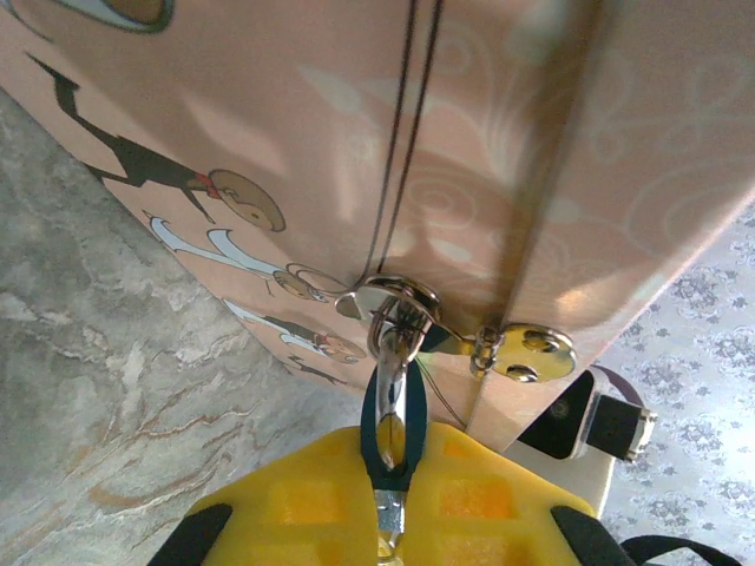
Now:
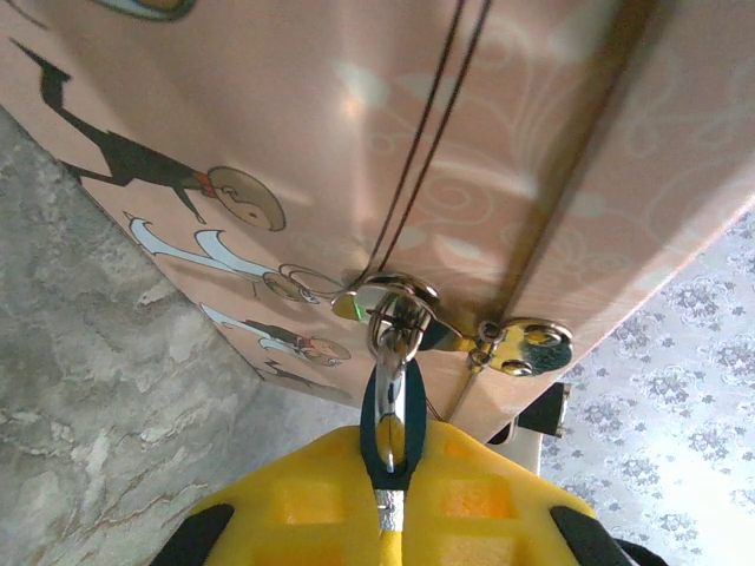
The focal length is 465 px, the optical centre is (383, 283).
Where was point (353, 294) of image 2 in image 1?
moved
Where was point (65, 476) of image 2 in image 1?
[101, 383]
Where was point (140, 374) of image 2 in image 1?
[172, 292]
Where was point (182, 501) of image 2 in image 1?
[222, 425]
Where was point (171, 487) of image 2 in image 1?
[210, 411]
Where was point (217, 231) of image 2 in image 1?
moved
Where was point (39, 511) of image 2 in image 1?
[78, 412]
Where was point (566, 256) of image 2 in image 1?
moved
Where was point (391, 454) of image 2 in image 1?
moved
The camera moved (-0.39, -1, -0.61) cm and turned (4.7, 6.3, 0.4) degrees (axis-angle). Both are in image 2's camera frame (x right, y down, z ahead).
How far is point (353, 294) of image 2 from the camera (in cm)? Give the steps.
Same point in image 1: it moved, so can't triangulate
Depth ~ 8.8 cm
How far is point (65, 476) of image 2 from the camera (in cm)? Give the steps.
Same point in image 1: (101, 383)
Lens distortion: small
Without the rotation = (101, 383) rotated by (-4.7, -6.3, -0.4) degrees = (19, 436)
Disparity in x = 19 - 65 = -46 px
Pixels from centre = 19 - 383 = -364 px
Depth = (focal length * move right - pixels from centre * move ahead) / disparity = (465 * (-0.39) - (-364) * (-0.61)) / (-46) = (-181.35 - 222.04) / (-46) = -403.39 / (-46) = 8.8 cm
